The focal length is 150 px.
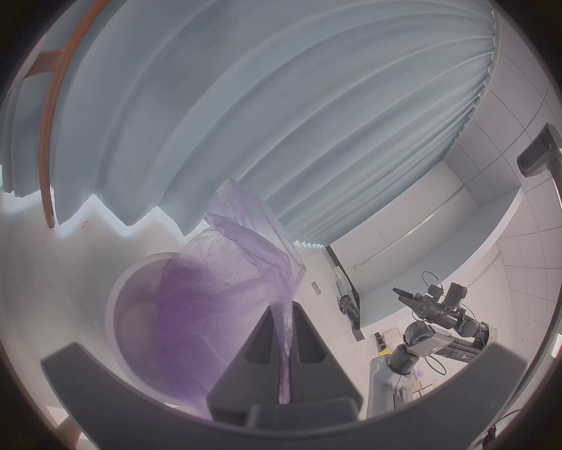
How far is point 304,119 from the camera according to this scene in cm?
32.2

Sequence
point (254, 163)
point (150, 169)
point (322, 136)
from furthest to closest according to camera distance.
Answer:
point (322, 136) > point (254, 163) > point (150, 169)

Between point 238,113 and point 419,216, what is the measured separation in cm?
268.7

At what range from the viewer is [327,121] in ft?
1.372

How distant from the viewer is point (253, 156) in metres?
0.356

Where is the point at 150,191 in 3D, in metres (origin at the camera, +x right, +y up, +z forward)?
(-0.325, 0.085, 0.303)

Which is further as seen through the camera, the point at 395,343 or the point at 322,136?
the point at 395,343

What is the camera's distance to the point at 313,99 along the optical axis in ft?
0.969

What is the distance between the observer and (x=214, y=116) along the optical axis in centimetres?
28.3

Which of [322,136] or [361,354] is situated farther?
[361,354]

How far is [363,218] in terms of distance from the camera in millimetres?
1993

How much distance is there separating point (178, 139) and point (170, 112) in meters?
0.063

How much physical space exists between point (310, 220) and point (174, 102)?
3.269ft

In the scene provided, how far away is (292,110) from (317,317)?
112.0 cm

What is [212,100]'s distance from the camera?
0.220 meters

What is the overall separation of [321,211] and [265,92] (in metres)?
0.845

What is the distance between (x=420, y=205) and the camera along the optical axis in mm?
1811

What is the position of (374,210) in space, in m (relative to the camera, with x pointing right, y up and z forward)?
(1.279, 0.209, 1.863)

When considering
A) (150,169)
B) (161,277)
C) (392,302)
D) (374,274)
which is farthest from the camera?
(374,274)

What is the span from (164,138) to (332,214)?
115.3 cm

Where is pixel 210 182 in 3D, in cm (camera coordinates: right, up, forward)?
(-19.3, 11.6, 38.3)

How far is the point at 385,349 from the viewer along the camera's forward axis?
1576 millimetres
